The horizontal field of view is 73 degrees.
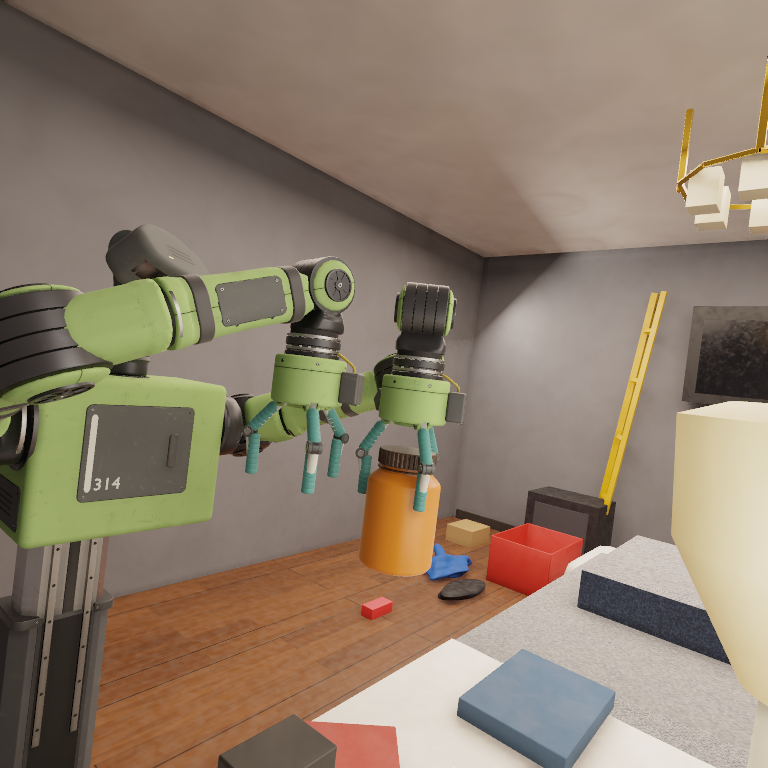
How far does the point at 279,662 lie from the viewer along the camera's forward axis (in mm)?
2319

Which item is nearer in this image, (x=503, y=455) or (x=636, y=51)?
(x=636, y=51)

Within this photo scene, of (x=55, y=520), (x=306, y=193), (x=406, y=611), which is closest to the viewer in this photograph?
(x=55, y=520)

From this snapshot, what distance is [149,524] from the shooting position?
766 mm

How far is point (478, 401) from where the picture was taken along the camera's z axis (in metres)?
5.204

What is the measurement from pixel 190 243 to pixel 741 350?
12.440 ft

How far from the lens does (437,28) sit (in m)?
1.968

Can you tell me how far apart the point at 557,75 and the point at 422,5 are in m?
0.670

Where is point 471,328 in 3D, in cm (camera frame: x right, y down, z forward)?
(88.8, -56.4, 522.7)

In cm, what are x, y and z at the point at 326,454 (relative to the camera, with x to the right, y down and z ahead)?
(-42.7, 52.4, 382.3)

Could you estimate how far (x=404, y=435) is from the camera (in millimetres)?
4539

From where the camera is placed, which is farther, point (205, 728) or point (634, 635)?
point (205, 728)

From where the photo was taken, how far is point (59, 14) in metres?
2.162

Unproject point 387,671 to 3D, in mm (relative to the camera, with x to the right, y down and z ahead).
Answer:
(16, 1313, 2352)

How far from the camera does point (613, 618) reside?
1.805 metres

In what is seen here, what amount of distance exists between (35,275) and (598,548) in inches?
140.83

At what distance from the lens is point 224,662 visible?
7.440 ft

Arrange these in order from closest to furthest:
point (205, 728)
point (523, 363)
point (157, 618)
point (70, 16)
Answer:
1. point (205, 728)
2. point (70, 16)
3. point (157, 618)
4. point (523, 363)

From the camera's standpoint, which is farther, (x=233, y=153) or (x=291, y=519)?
(x=291, y=519)

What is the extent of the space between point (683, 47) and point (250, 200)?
7.438 feet

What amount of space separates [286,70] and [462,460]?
386.9cm

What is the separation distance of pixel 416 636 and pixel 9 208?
2.782 m

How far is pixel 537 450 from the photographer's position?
477.9 cm
